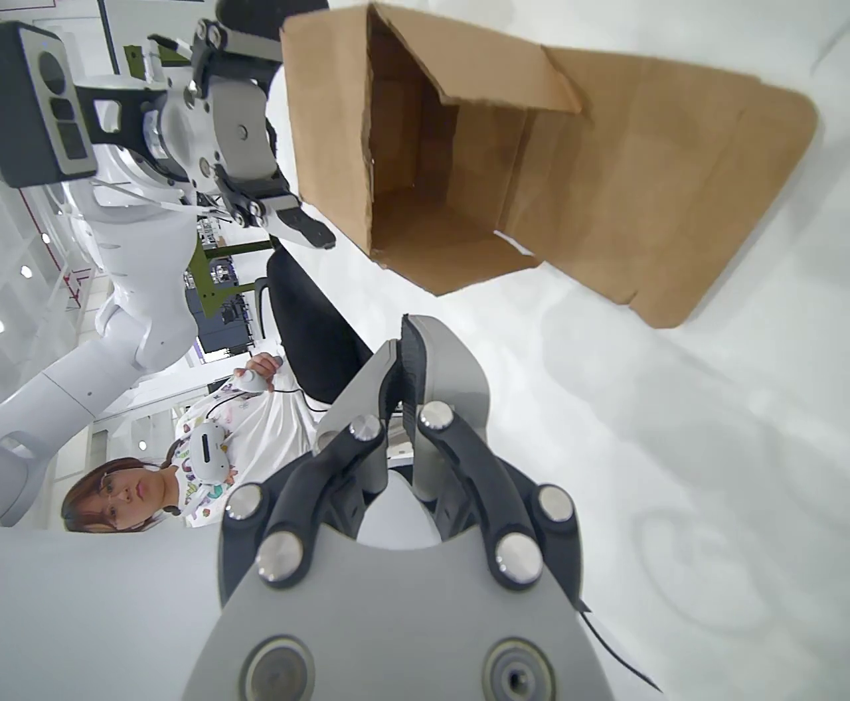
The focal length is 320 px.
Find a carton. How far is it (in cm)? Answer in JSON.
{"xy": [465, 153], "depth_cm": 17.4}
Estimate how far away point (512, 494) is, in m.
0.067
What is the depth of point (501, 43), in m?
0.109
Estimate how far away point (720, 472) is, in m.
0.115
